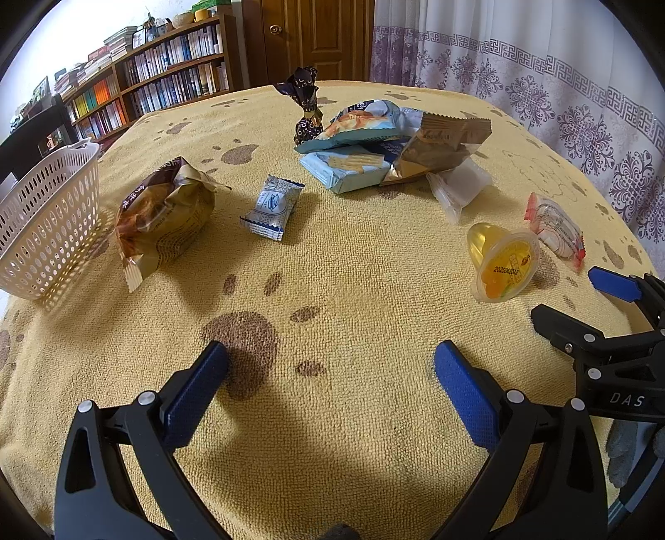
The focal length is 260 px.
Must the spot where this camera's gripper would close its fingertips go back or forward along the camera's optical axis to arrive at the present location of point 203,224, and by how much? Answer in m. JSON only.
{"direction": "forward", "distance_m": 0.019}

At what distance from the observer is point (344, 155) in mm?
185

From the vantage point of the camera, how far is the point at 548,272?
0.14 meters

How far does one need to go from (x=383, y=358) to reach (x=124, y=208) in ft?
0.51

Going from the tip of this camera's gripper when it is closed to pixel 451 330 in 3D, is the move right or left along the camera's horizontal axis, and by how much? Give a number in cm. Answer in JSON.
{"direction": "right", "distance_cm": 6.2}

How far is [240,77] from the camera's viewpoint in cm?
119.5

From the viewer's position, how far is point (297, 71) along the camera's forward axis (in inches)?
6.00

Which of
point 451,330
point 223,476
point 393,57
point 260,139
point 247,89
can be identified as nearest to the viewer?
point 223,476

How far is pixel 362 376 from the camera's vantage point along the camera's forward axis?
0.11 m

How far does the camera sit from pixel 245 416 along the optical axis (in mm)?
93

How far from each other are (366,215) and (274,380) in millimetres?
117

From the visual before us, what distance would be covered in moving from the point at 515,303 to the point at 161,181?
0.728 ft

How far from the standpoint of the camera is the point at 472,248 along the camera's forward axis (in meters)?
0.13

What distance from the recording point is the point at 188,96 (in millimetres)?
1156

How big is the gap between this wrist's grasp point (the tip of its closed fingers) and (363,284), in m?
0.03

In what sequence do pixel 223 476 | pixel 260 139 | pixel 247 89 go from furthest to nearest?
1. pixel 247 89
2. pixel 260 139
3. pixel 223 476

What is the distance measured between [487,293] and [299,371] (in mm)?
107

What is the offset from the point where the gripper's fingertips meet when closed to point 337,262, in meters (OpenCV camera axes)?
(0.004, -0.040, 0.013)

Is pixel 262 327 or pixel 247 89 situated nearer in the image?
pixel 262 327

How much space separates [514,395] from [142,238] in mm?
177

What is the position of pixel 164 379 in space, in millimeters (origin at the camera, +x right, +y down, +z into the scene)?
(-82, 53, 99)

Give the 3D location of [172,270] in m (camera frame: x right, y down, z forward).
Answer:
(-0.099, -0.001, 0.139)

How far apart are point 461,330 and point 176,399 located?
5.09 inches

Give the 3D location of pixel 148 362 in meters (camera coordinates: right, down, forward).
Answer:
(-0.095, 0.047, 0.104)

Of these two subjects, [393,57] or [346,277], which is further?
[393,57]

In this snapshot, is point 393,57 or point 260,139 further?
point 393,57

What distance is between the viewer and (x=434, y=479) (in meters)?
0.07
